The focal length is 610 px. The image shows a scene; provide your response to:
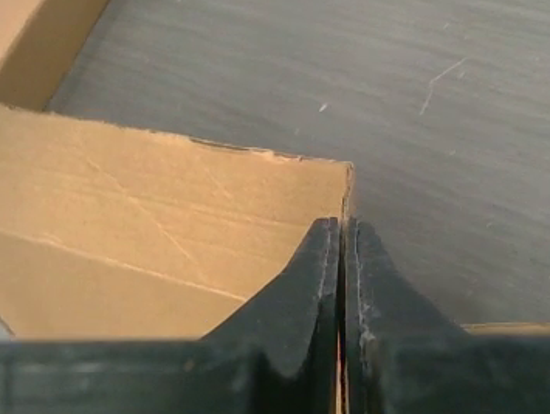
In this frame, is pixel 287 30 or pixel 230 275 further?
pixel 287 30

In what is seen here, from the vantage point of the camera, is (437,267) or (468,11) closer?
(437,267)

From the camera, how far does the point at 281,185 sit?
188mm

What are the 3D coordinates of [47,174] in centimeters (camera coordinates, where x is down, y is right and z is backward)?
(-1.3, -8.6, -24.3)

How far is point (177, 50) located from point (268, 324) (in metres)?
0.51

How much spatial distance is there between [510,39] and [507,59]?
1.9cm

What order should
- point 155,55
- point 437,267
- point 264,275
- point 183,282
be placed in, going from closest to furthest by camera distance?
1. point 264,275
2. point 183,282
3. point 437,267
4. point 155,55

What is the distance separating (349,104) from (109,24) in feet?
0.89

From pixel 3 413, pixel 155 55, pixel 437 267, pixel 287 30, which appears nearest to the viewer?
pixel 3 413

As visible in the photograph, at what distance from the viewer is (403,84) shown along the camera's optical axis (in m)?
0.47

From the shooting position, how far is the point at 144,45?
0.58 m

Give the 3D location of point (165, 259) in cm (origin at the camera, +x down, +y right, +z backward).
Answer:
(1.9, -3.9, -22.8)

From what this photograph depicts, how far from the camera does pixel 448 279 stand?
1.330 ft

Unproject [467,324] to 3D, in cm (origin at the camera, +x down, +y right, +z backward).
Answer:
(7.7, 12.6, -39.3)

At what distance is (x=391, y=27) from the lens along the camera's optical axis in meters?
0.49

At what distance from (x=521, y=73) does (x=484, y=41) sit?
0.04 metres

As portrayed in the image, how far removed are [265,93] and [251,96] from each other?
0.040ft

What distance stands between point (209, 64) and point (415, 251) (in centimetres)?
25.3

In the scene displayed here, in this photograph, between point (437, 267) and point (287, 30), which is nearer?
point (437, 267)

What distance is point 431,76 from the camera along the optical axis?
462mm

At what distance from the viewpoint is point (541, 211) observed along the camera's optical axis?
398mm

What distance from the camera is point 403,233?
0.43m

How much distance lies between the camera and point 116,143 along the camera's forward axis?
0.22m
